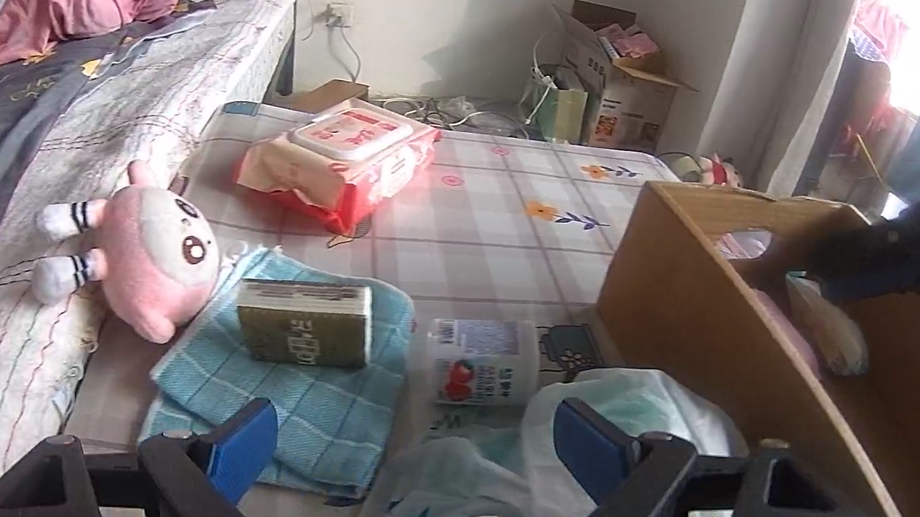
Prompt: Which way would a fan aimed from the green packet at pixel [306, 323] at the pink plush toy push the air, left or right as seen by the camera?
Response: left

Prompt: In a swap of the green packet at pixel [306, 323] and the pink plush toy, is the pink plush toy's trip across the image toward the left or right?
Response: right

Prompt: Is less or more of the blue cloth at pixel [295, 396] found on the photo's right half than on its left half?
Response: less

